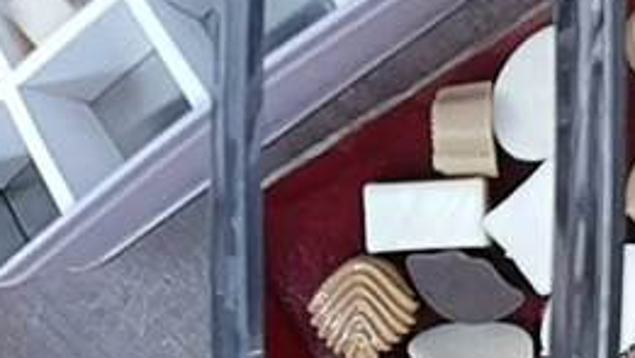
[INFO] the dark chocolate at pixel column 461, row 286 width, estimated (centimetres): 1.9
